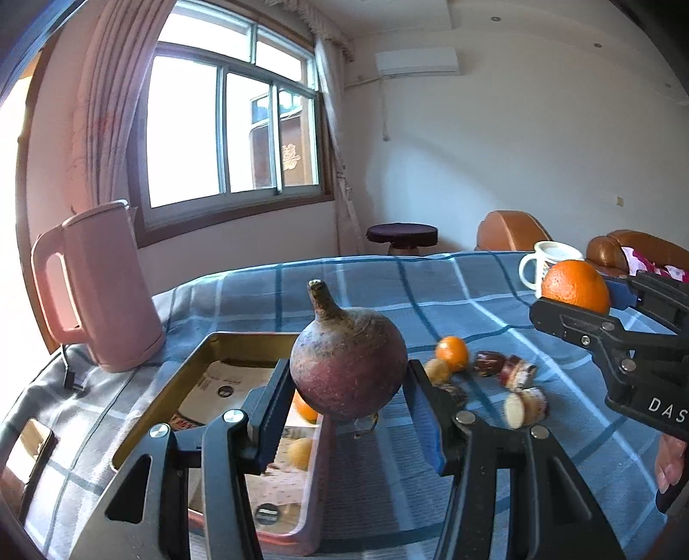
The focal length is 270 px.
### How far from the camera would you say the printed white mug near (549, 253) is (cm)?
Maybe 37 cm.

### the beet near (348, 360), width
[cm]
Around 5 cm across.

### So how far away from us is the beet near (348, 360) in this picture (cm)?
Around 9 cm.

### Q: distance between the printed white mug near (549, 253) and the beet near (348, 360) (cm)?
Close to 47 cm.

